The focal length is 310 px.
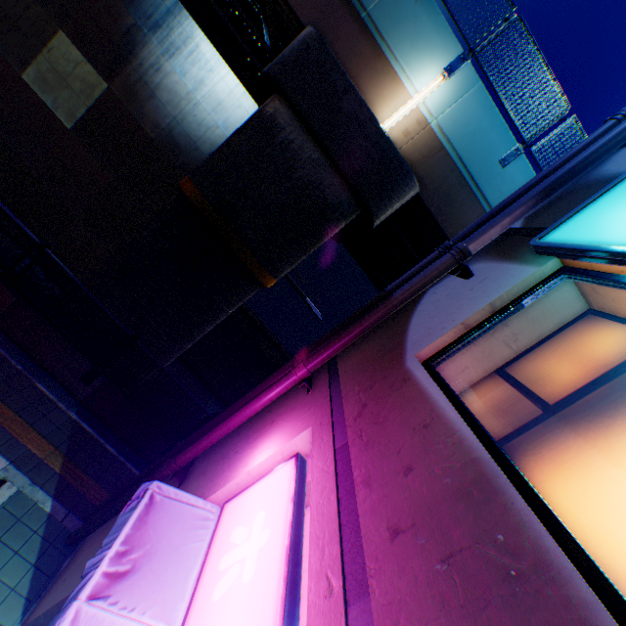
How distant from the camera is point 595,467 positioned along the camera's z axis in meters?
2.00

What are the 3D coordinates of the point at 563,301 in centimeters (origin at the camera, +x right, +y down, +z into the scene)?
(249, -11, 311)

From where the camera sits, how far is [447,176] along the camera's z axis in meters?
8.00

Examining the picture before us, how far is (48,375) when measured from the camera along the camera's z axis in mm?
7055

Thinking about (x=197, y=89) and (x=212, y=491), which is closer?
(x=212, y=491)

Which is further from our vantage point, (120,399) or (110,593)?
(120,399)

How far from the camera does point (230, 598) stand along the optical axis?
2.39m

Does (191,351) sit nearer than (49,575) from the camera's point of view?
No

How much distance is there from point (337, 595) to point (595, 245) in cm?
314

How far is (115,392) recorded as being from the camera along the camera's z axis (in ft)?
23.8

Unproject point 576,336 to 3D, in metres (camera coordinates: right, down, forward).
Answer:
(2.44, 0.22, 2.90)

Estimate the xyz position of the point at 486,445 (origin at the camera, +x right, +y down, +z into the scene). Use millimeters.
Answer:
(1125, 858, 2027)

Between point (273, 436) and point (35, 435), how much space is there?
5457 millimetres

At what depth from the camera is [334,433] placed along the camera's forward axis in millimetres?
3131

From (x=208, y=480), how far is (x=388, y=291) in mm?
3546

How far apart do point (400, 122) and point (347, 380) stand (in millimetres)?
6964

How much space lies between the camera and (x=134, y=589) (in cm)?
286

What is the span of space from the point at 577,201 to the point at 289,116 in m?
5.88

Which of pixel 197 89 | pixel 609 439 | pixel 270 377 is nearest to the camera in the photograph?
pixel 609 439

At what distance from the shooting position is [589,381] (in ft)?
8.11

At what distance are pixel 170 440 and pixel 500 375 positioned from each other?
734cm

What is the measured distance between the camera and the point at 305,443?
3.58m

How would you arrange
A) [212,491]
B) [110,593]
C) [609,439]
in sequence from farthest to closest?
[212,491] > [110,593] > [609,439]
